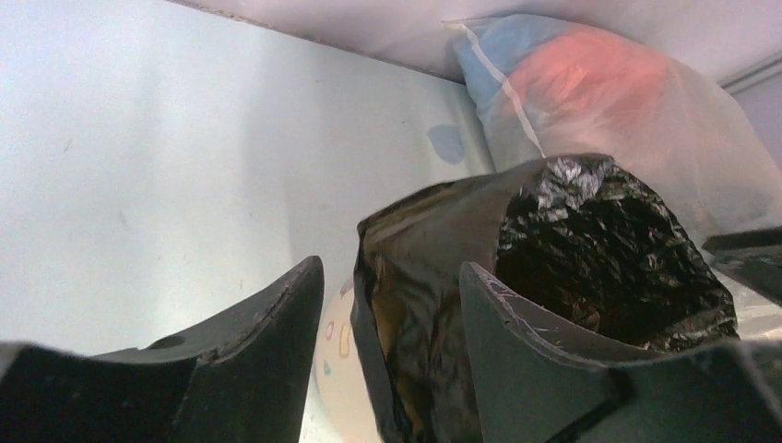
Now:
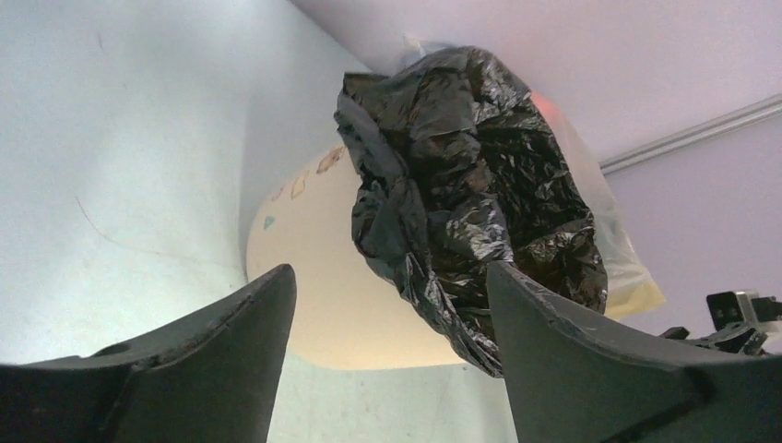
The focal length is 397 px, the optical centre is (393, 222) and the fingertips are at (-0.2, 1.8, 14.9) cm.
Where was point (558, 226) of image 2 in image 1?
[680, 319]
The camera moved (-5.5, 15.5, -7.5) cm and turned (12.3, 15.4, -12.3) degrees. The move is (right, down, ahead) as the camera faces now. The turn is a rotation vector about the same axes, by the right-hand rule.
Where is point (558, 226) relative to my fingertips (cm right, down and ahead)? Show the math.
Match in image 1: (680, 319)
Lens distortion: small
Without the rotation = (680, 319) rotated by (-12.3, -15.4, 12.3) degrees = (525, 442)
Shift in y = 442 - 226 = 216 px
Pixels from centre = 442 - 222 = 220 px
Depth = (focal length * move down - pixels from centre * move ahead) / shift = (397 * 15.5 - 220 * (-7.5)) / 216 = (6153.5 - (-1650)) / 216 = 7803.5 / 216 = 36.1 cm
Right of the camera = (x - centre x) * depth / focal length = (558 - 393) * 36.1 / 397 = 15.0 cm
Down from the camera = (y - centre y) * depth / focal length = (226 - 222) * 36.1 / 397 = 0.4 cm
From the fingertips = (right, down, depth) - fingertips = (15.0, 0.4, 36.1) - (-0.2, 1.8, 14.9) = (15.2, -1.4, 21.2) cm
Between the fingers? no
